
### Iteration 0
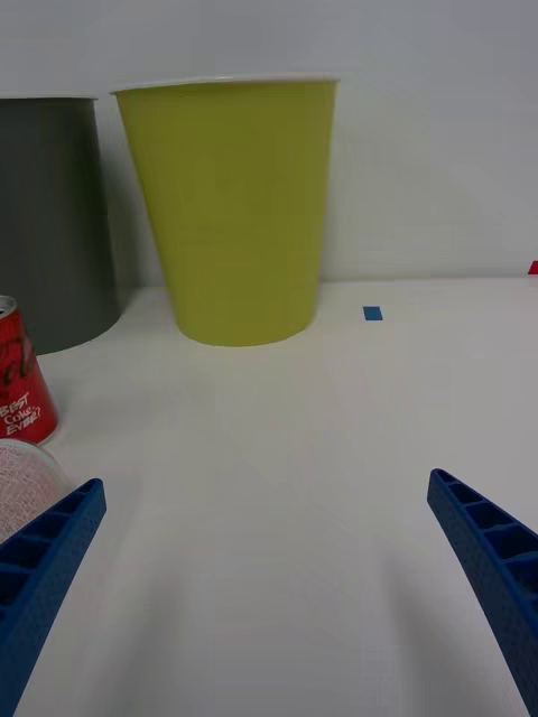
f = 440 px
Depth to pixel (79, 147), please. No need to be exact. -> ~16 in.

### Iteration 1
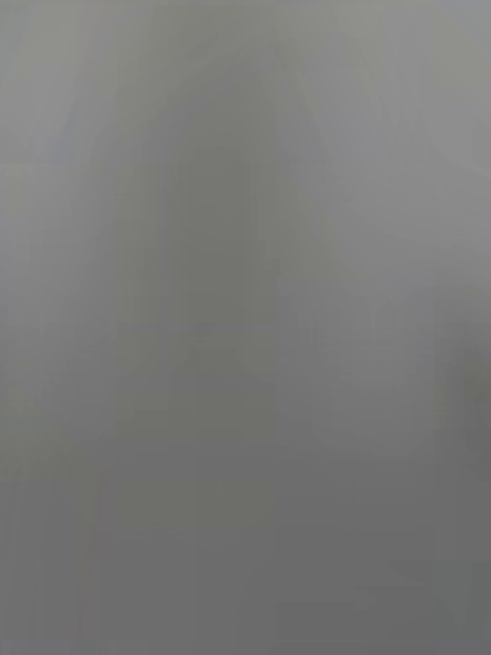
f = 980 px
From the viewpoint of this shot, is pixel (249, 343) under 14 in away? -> Yes.

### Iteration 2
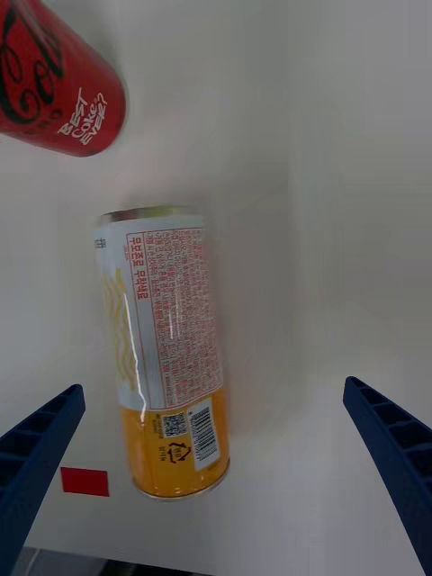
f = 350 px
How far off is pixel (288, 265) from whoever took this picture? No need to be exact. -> ~7 in.

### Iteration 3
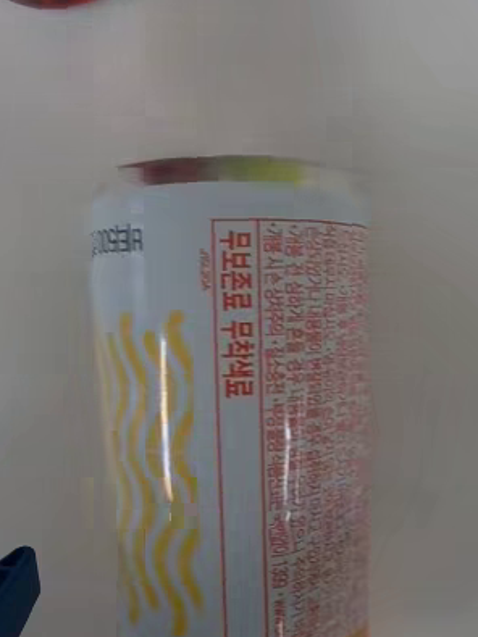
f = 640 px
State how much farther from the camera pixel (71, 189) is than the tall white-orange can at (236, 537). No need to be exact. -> ~2 in.
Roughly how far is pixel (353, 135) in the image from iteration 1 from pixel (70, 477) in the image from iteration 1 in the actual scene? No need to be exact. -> ~4 in.

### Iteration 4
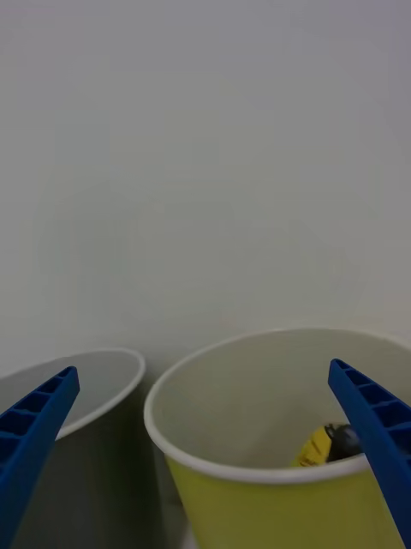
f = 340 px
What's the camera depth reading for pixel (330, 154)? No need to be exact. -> ~12 in.
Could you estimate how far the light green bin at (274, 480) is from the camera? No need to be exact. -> ~6 in.
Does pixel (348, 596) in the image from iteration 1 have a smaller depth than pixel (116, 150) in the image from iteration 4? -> Yes.
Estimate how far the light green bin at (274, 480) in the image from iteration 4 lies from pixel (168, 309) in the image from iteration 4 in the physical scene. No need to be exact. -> ~9 in.
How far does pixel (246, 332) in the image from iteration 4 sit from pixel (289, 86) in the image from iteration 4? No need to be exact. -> ~9 in.
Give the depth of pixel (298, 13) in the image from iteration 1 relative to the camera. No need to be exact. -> ~10 in.
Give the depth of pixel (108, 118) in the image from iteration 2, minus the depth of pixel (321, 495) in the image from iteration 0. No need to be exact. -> -4 in.
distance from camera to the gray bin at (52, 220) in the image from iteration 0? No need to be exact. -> ~16 in.
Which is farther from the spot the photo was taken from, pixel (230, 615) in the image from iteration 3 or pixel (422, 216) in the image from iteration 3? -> Pixel (422, 216) in the image from iteration 3.
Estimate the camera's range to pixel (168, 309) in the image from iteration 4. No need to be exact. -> ~15 in.
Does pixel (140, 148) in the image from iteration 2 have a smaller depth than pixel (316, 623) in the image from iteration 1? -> Yes.
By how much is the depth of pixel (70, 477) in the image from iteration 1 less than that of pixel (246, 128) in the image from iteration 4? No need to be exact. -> 3 in.
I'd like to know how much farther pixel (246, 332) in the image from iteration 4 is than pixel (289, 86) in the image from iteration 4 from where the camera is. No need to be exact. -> ~2 in.
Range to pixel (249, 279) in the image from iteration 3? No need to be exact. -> ~4 in.
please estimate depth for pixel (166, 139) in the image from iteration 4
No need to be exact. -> ~13 in.
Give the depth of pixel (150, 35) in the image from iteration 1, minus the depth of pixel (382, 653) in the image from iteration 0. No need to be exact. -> 2 in.
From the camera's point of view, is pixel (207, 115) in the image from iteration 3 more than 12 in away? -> No.
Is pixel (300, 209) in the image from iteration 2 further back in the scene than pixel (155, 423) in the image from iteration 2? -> Yes.
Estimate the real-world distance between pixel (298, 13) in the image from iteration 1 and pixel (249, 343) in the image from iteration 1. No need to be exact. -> ~4 in.
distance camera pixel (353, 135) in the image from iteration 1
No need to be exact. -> ~10 in.
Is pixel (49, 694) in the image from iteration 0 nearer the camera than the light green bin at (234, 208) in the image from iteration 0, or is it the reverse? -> Pixel (49, 694) in the image from iteration 0.
